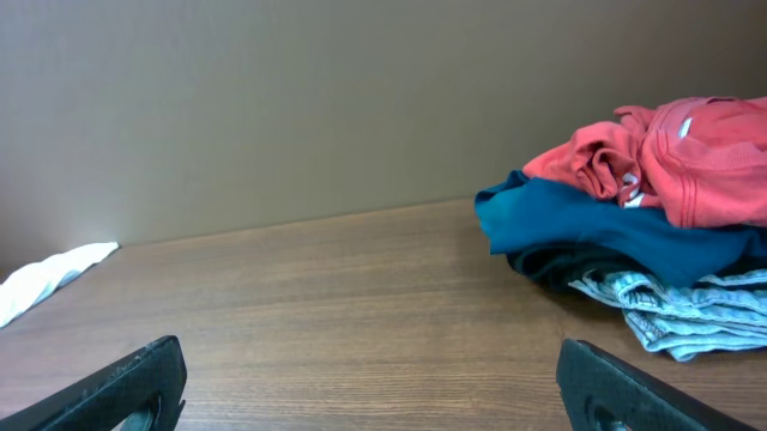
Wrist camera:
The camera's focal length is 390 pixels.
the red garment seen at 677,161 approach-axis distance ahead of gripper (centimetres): 22
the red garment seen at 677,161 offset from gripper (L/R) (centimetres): right by 23
